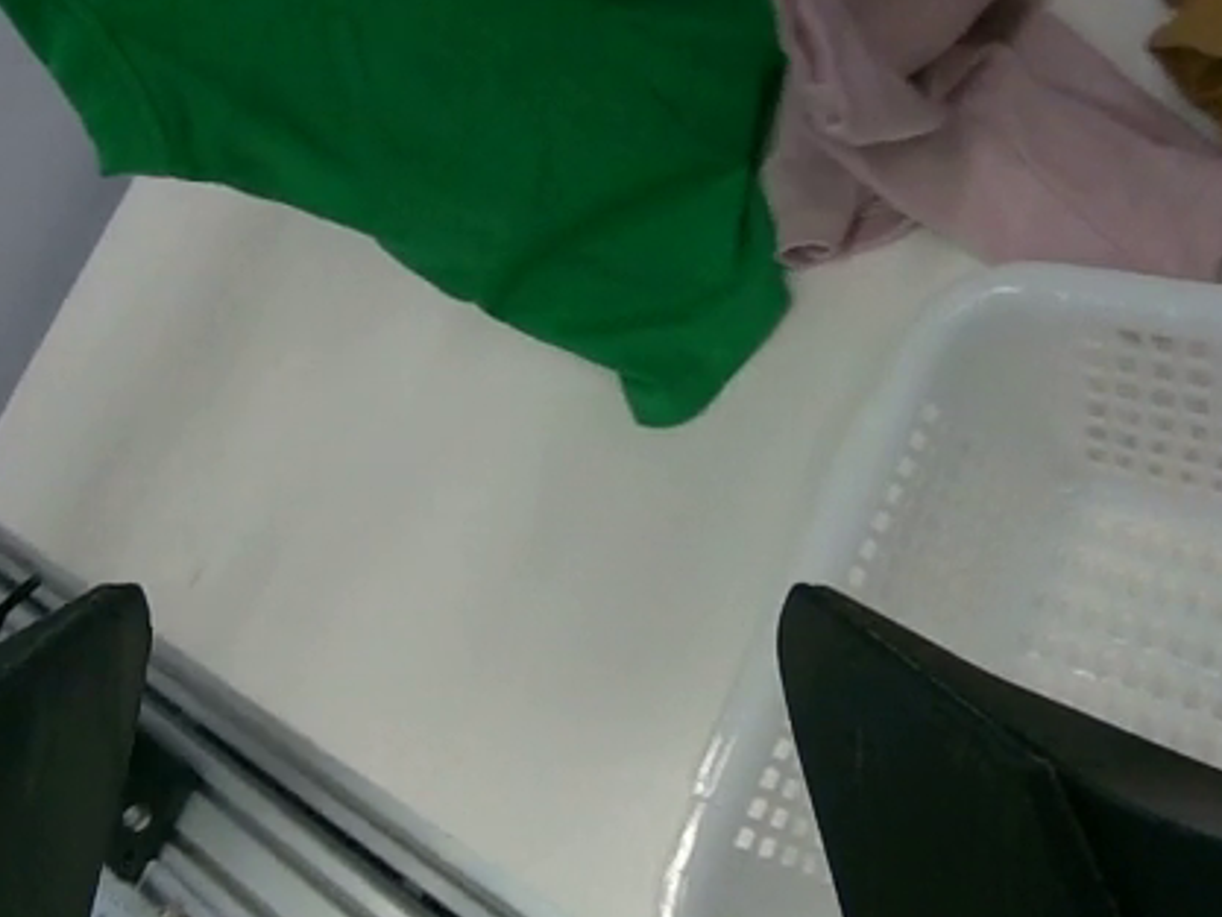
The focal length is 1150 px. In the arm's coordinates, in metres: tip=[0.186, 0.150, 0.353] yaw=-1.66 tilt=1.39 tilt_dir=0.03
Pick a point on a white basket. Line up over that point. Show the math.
White basket: pixel (1117, 484)
Spot straight below the gripper: (991, 883)
Gap right in the picture ≈ 0.073 m
Gap up in the picture ≈ 0.133 m
Picture right, in the arm's axes = (cos(yaw), sin(yaw)) = (cos(-1.66), sin(-1.66)) = (-0.089, -0.996)
Picture up, in the arm's axes = (-sin(yaw), cos(yaw)) = (0.996, -0.089)
Move = gap right · picture right + gap up · picture up = 0.073 · (-0.089, -0.996) + 0.133 · (0.996, -0.089) = (0.126, -0.085) m
New position = tip + move = (0.186, 0.150) + (0.126, -0.085) = (0.312, 0.065) m
Length of the move = √(0.126² + (-0.085)²) = 0.152 m
Lined up already (within 0.02 m)? 0.152 ≥ 0.02, so no
